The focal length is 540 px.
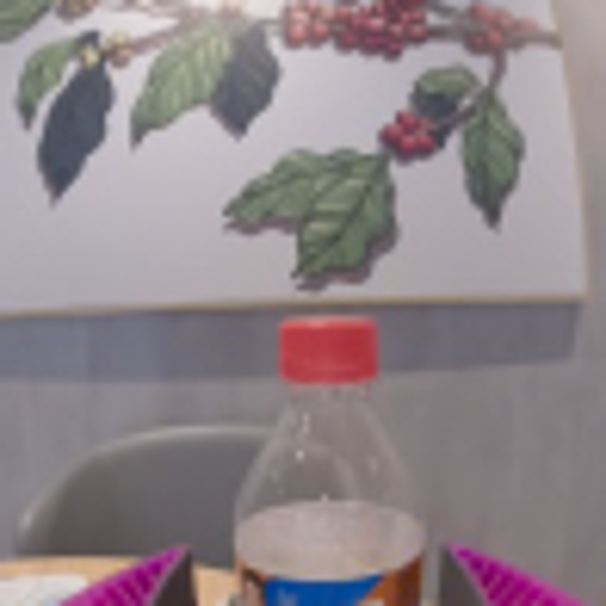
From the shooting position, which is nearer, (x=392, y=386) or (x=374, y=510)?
(x=374, y=510)

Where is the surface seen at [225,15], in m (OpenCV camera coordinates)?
(-0.189, -0.703, 1.175)

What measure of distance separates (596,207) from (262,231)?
33.75 inches

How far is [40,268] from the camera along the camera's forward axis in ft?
3.830

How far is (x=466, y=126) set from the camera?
1200 mm

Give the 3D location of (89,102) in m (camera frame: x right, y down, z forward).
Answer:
(-0.509, -0.490, 1.165)

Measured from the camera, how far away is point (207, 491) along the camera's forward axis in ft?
3.448

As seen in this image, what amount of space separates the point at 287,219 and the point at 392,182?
0.252m

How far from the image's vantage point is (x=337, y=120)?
1.188m

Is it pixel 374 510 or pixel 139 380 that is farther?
pixel 139 380

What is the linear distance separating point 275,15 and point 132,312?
782 millimetres

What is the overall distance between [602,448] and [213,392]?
1031mm

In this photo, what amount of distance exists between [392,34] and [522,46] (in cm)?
34.6

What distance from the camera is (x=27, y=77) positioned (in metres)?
1.157

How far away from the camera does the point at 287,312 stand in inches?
47.32

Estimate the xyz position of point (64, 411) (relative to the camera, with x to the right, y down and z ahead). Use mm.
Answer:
(-584, 254, 1214)

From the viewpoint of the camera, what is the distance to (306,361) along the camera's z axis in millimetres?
155

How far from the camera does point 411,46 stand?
1.192m

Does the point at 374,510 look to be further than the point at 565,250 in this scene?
No

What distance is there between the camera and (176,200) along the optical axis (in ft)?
3.863

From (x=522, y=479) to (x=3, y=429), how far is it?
1.344 m
